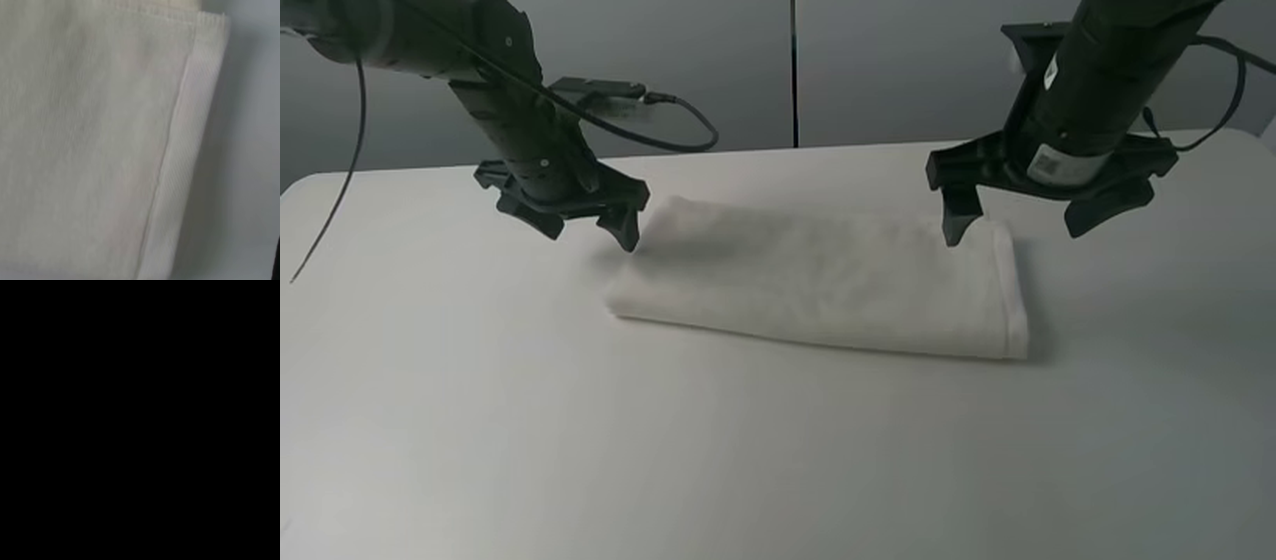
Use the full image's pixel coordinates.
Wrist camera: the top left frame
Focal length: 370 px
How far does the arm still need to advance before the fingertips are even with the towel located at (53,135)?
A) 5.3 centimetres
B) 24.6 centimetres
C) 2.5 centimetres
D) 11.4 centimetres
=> D
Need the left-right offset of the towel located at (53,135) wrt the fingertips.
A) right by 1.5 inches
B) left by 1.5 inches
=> B
